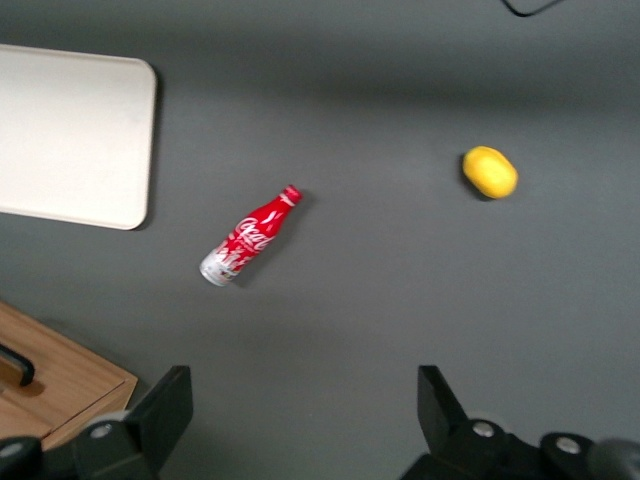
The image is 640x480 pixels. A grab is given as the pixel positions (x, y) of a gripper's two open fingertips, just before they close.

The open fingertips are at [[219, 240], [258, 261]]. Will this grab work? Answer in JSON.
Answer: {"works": true}

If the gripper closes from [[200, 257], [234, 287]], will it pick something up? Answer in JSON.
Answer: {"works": false, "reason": "off_balance"}

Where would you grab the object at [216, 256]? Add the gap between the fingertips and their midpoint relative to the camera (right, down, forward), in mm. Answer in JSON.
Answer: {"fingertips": [[238, 217], [270, 251]], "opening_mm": 73, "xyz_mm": [-108, -9, 598]}

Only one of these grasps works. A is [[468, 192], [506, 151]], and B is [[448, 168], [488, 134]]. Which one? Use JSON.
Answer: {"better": "A", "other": "slips"}

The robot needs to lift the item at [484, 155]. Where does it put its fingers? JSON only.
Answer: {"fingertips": [[467, 189], [507, 155]]}

